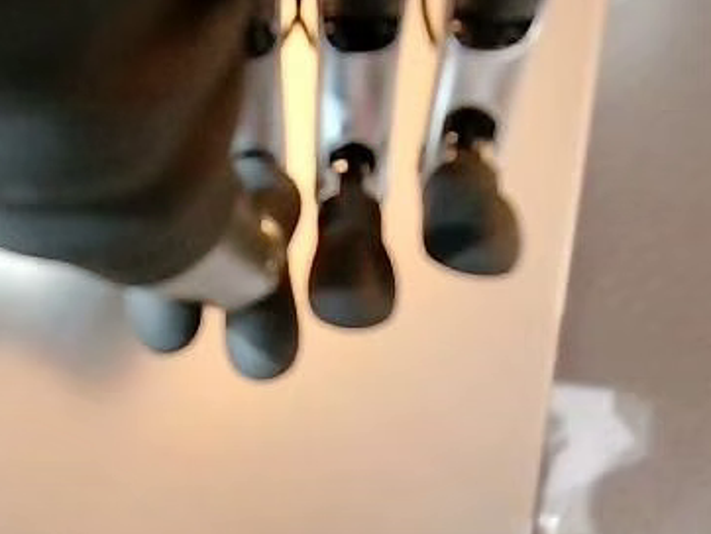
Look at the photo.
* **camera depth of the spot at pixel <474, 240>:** 11.5 cm
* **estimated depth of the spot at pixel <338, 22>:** 11.3 cm
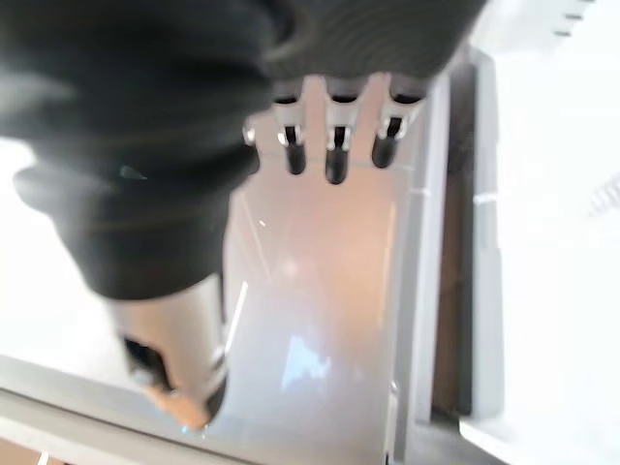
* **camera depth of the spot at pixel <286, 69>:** 6.1 cm
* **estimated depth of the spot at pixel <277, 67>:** 6.0 cm
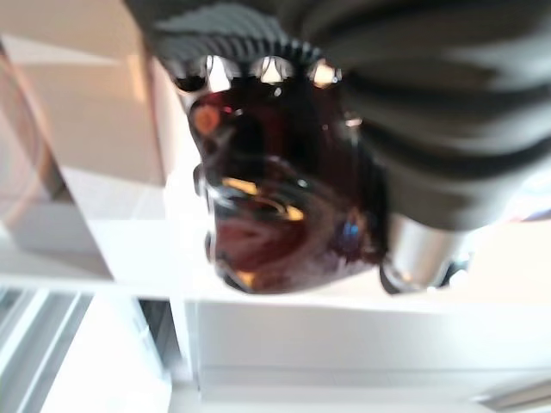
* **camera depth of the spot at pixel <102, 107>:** 14.1 cm
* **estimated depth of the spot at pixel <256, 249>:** 9.5 cm
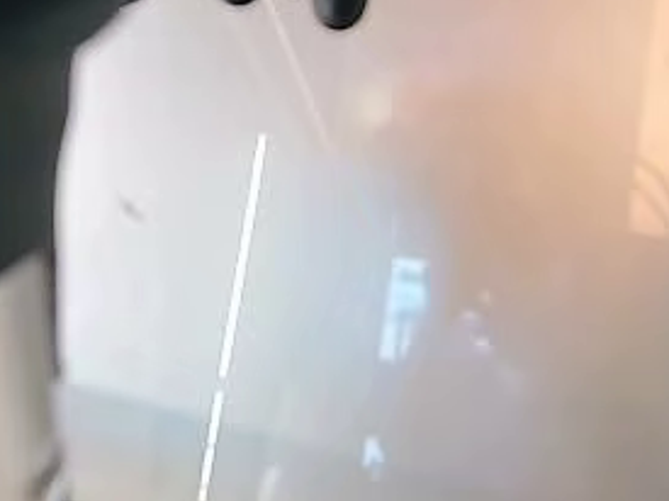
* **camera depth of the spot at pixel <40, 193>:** 8.2 cm
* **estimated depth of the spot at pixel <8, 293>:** 8.4 cm
